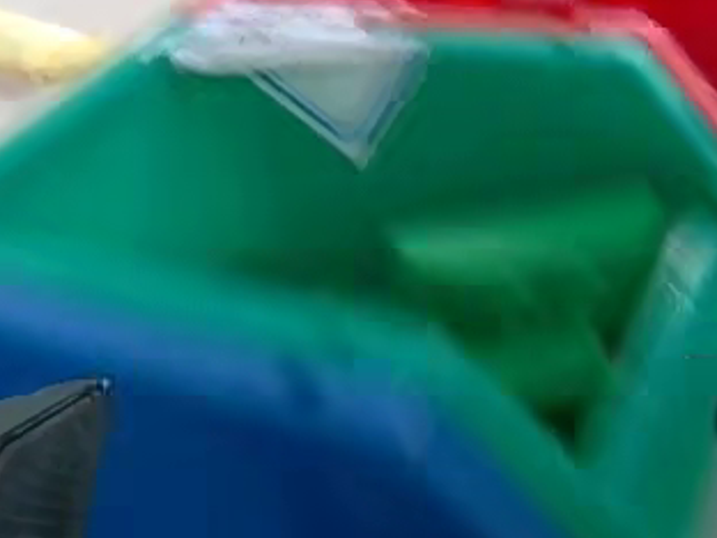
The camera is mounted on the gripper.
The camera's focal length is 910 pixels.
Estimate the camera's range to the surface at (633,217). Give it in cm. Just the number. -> 22.3
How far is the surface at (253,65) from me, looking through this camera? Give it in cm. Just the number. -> 25.5
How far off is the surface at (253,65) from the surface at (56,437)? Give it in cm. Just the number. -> 18.6
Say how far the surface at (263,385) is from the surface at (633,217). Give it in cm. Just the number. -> 11.9
